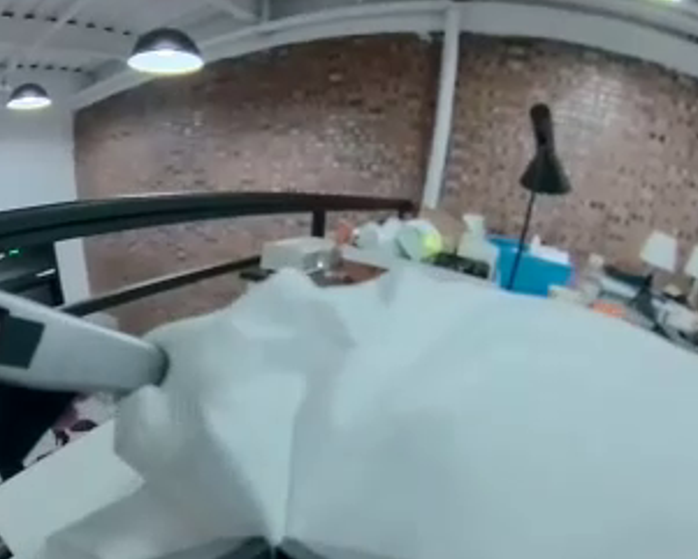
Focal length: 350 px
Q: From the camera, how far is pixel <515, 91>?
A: Maybe 2.58 m.
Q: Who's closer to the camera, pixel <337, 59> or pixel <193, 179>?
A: Pixel <337, 59>.
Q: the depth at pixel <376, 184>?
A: About 3.14 m from the camera.
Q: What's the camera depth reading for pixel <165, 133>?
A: 4.00 m.
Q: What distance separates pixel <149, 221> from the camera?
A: Roughly 0.79 m.
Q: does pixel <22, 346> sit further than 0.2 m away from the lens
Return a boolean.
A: false
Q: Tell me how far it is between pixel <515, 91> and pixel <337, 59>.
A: I get 1.50 m.
